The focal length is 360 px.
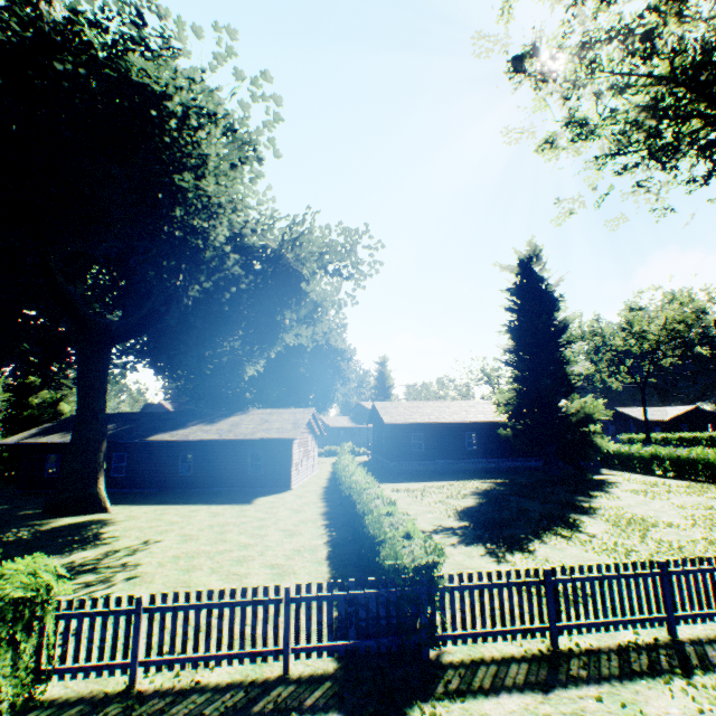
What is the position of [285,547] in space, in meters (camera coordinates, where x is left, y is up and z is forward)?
(2.58, -6.79, 12.81)

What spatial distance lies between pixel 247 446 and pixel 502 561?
18746 mm

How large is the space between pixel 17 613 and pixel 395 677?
5.86 metres

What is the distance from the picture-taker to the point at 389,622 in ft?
22.7

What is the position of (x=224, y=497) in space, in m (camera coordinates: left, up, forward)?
(8.43, -8.78, 22.58)

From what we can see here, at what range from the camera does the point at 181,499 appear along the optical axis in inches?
871

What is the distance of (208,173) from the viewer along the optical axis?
16.2 m

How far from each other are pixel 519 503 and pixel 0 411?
46209mm

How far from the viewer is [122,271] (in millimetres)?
21188

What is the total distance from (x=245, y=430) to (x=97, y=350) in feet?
33.6

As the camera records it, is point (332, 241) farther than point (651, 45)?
Yes

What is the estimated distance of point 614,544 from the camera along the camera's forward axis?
1229cm

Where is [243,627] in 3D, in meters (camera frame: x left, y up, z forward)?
(2.03, -4.77, 6.35)

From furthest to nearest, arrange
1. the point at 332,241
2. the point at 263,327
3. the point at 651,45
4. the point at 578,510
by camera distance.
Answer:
the point at 263,327, the point at 332,241, the point at 578,510, the point at 651,45

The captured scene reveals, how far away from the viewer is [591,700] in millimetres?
5395

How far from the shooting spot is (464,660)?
6477mm

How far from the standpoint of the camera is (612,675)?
603 centimetres

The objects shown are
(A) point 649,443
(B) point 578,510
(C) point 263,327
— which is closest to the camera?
(B) point 578,510

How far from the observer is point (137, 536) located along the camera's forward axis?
14531 mm

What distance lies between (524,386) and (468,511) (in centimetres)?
1756

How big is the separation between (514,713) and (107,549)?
13806 mm

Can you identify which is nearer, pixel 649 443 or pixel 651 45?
pixel 651 45
